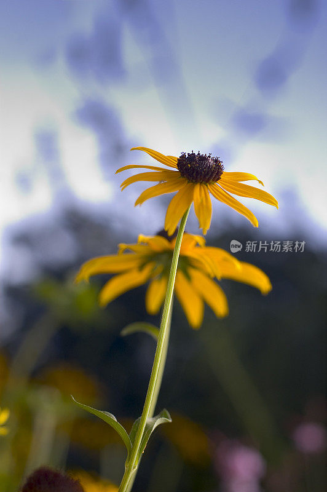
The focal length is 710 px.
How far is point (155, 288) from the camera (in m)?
0.32
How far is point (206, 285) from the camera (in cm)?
30.6
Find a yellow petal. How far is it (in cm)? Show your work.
Location: (108, 265)
Opposite edges: (77, 273), (143, 257)
Size in pixels = sqrt((143 - 77)^2 + (273 - 257)^2) = 68 px
True size: about 2.7 cm
Distance = focal length * true size / size in pixels = 710 * 2.7 / 68 = 28.2 cm
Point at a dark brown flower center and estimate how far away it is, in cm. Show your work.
Location: (200, 167)
Opposite edges: (177, 163), (222, 171)
Size in pixels = sqrt((222 - 177)^2 + (171 - 163)^2) = 46 px
True size: about 1.6 cm
Distance = focal length * true size / size in pixels = 710 * 1.6 / 46 = 24.7 cm
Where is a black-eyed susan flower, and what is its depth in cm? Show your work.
Location: (187, 274)
Opposite edges: (82, 267), (270, 283)
Size in pixels = sqrt((270 - 82)^2 + (283 - 267)^2) = 189 px
True size: about 7.8 cm
Distance = focal length * true size / size in pixels = 710 * 7.8 / 189 = 29.3 cm
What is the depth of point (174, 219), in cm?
23.4
